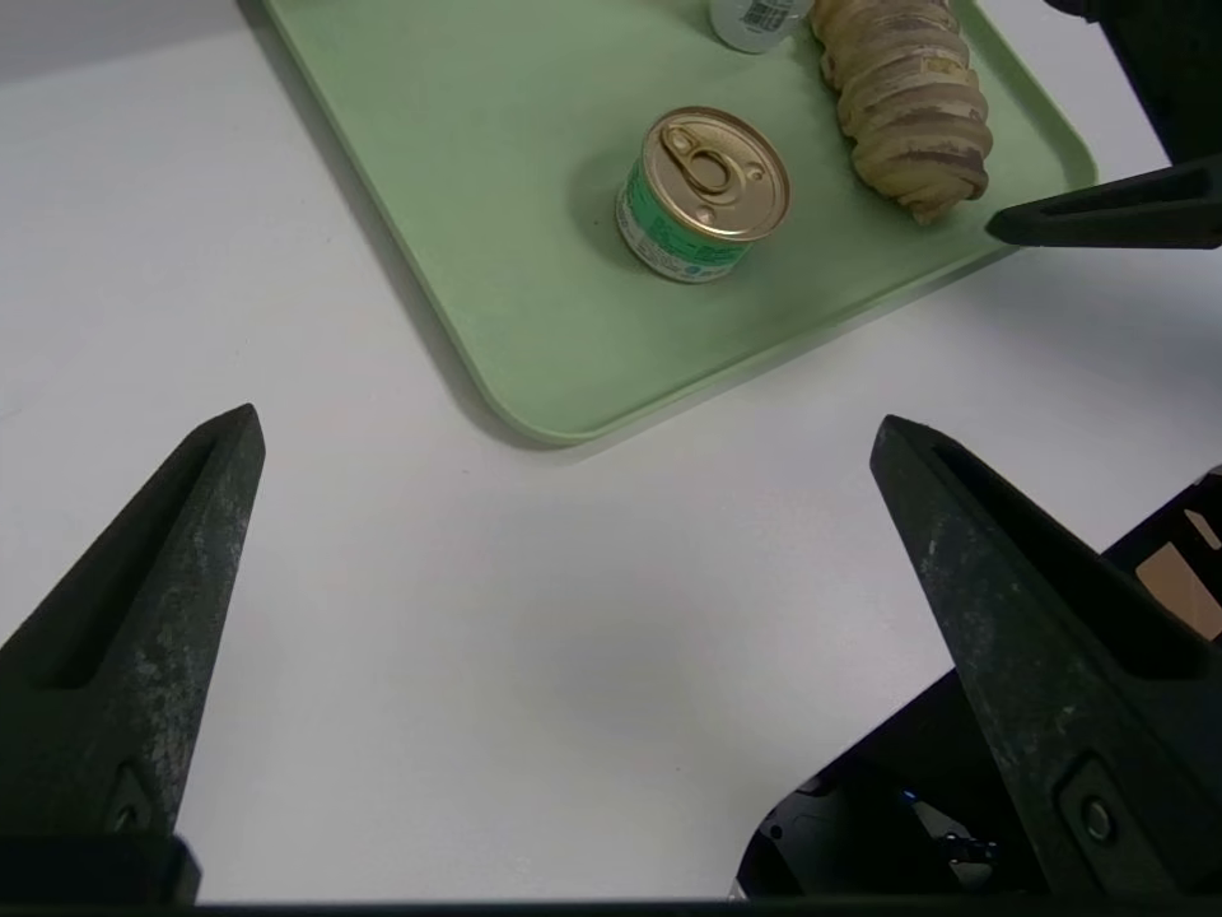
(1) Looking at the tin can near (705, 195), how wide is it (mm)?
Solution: Width-wise, the tin can near (705, 195) comes in at 72 millimetres.
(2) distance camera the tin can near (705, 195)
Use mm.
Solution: In this image, the depth of the tin can near (705, 195) is roughly 325 millimetres.
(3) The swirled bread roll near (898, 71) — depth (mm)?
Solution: Relative to the camera, the swirled bread roll near (898, 71) sits at a depth of 376 millimetres.
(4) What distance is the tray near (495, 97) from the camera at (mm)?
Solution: Looking through the camera, the tray near (495, 97) is about 360 millimetres away.
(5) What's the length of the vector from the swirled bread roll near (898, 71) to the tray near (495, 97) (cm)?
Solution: From the swirled bread roll near (898, 71) to the tray near (495, 97) it is 18.7 centimetres.
